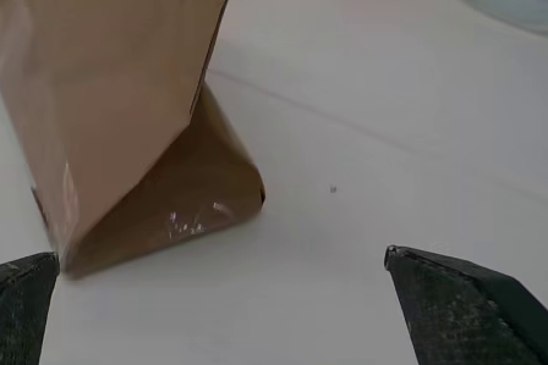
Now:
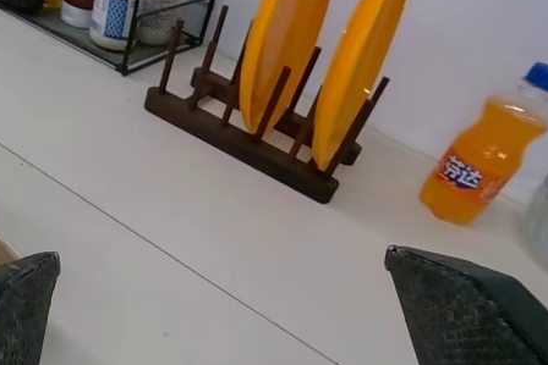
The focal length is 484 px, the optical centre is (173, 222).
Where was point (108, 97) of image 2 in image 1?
out of view
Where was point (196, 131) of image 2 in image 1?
out of view
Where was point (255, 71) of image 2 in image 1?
out of view
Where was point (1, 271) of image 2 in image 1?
on the gripper
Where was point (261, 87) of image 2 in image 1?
out of view
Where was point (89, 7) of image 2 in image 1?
out of view
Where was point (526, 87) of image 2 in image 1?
out of view
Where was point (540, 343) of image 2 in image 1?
on the gripper
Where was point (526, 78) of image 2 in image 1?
out of view
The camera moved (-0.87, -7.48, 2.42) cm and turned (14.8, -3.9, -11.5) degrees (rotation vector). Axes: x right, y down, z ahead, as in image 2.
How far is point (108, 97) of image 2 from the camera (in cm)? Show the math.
Match in image 1: out of view, so can't triangulate
Estimated depth ≈ 50.4 cm
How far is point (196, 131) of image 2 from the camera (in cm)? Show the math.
Match in image 1: out of view, so can't triangulate
Estimated depth ≈ 48.5 cm
